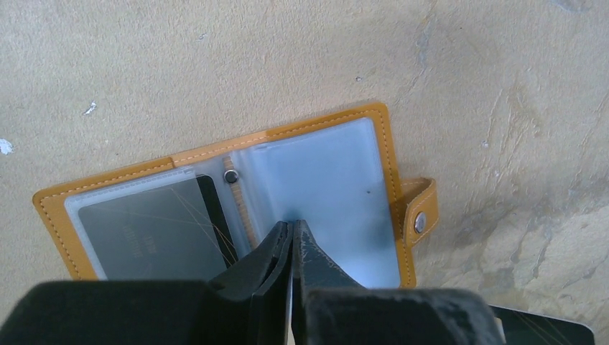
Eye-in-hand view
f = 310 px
Query: distance camera the spot at pixel (187,144)
(in cm)
Result: approximately 14 cm
Query: the spot at pixel (577,287) further from lens than the spot at pixel (119,262)
Result: yep
Query: How far off is the spot at pixel (187,144) from the spot at pixel (222,231), in cm?
Result: approximately 4 cm
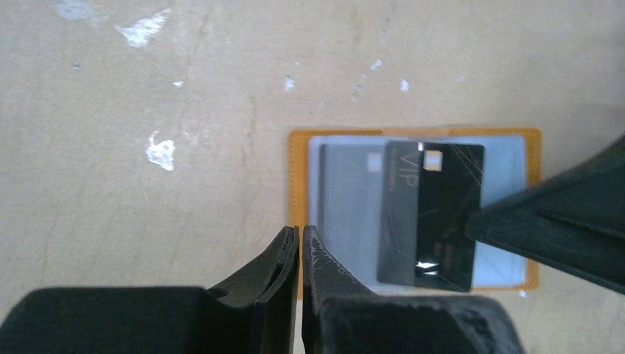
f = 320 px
Query: distance camera the spot at pixel (483,51)
(in cm)
Result: approximately 20 cm
Query: the spot at pixel (119,296) further from lens than the spot at pixel (31,275)
Result: nope
Query: How far off is the spot at pixel (96,173) from the spot at pixel (275,166), in cm?
Result: approximately 10 cm
